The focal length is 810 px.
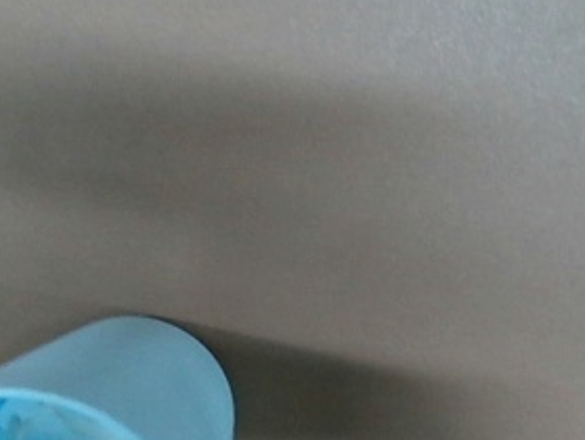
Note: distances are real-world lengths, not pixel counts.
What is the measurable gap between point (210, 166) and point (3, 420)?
0.087 meters

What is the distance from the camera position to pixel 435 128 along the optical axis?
21.5 centimetres

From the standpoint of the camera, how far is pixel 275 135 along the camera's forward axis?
0.220 metres

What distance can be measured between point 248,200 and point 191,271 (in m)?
0.026

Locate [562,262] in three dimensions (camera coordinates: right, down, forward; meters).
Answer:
(0.074, 0.012, 0.218)

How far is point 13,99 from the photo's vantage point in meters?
0.227

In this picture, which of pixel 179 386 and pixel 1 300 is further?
pixel 1 300

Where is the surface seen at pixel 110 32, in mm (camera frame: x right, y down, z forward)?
(-48, -50, 220)

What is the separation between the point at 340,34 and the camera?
0.699 feet

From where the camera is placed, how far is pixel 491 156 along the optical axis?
0.704ft

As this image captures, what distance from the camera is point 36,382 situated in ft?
0.551

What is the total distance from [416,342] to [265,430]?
0.052 meters

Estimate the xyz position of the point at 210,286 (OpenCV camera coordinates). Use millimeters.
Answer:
(-23, 19, 231)

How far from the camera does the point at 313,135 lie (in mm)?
219

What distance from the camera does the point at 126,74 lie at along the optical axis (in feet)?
0.728

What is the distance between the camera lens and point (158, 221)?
0.229 meters

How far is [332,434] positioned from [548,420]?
63mm

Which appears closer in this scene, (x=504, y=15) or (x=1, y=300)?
(x=504, y=15)

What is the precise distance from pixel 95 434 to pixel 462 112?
0.128 meters

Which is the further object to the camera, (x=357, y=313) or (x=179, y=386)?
(x=357, y=313)
